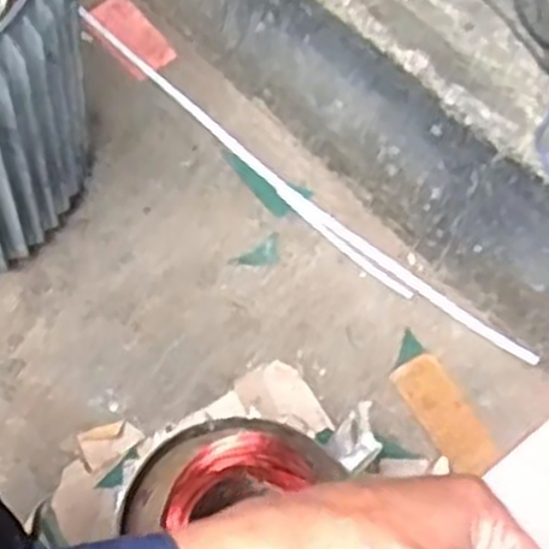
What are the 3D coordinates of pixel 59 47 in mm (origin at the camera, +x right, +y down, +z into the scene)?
(-144, -151, 603)

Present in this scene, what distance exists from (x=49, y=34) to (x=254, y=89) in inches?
11.65

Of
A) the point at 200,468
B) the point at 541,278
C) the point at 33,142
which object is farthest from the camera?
the point at 541,278

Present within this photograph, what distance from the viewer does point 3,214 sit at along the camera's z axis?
2.214ft

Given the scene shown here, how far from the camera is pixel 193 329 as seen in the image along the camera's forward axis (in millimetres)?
760

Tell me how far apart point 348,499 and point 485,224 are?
422 millimetres

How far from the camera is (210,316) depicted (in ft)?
2.515

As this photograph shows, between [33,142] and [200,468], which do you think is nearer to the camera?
[200,468]

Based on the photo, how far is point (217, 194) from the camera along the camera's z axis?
0.825 meters

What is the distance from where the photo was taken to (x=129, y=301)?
759mm

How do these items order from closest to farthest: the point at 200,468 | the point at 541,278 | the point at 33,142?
the point at 200,468 < the point at 33,142 < the point at 541,278

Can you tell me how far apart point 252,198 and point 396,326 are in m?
0.172

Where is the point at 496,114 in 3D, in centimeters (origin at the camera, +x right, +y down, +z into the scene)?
(15.4, -11.1, 68.1)

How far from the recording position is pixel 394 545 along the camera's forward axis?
13.60 inches

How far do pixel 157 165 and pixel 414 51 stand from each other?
252 mm

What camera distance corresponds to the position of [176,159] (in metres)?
0.829

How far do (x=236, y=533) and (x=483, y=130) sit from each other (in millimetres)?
425

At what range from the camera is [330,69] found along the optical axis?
2.479 feet

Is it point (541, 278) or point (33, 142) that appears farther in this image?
point (541, 278)

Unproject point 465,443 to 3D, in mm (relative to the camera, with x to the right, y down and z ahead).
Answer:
(152, 138, 747)

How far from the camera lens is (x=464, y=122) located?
0.688 m

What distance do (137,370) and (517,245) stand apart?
31.3cm
